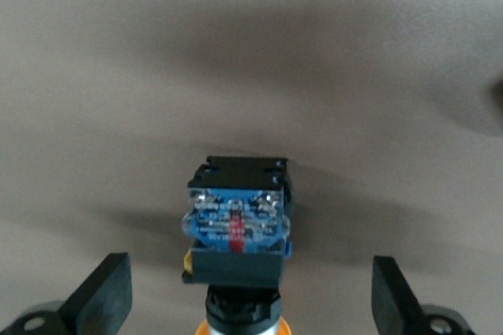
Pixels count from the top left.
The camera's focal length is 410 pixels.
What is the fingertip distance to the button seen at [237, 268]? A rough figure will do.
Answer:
2 cm.
